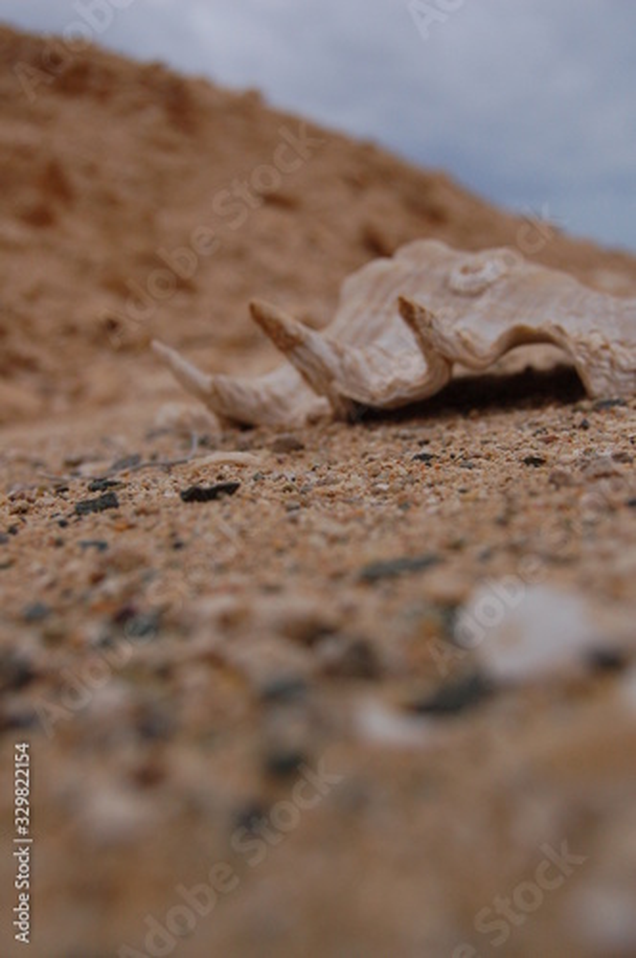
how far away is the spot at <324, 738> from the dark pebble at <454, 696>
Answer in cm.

1.9 centimetres.

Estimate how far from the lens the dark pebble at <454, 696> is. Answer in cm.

15.8 centimetres.

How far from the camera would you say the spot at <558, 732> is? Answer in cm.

14.7 centimetres.

